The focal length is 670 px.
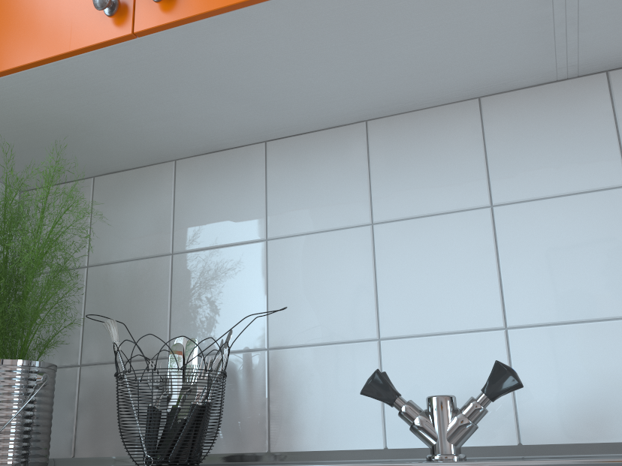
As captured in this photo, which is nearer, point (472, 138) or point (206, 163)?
point (472, 138)

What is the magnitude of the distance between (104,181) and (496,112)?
29.3 inches

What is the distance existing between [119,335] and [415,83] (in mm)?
669

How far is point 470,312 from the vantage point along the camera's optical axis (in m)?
0.97

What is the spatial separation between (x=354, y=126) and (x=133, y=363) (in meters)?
0.56

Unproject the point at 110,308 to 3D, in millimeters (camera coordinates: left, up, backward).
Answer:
(366, -139, -1209)

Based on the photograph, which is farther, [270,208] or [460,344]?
[270,208]

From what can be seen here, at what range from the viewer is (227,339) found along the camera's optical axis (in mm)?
1025

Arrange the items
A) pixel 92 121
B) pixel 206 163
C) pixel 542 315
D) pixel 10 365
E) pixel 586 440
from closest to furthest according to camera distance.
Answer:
pixel 586 440, pixel 542 315, pixel 10 365, pixel 92 121, pixel 206 163

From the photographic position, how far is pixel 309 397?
1026 millimetres

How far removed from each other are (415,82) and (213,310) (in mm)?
497

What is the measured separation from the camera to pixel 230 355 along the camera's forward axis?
1.09m

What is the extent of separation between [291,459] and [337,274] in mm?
294

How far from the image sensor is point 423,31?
35.4 inches

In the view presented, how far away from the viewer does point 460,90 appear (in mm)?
1049

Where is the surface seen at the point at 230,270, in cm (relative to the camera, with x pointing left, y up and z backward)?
(14, -6, -114)

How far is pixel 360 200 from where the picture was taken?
3.58ft

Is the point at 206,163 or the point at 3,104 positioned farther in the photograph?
the point at 206,163

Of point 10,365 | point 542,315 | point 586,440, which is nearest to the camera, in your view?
point 586,440

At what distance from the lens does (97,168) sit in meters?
1.28

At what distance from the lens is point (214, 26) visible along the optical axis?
873 millimetres

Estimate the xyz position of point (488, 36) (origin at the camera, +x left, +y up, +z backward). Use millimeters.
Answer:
(-241, 267, -915)

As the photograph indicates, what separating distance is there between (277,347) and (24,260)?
409 mm
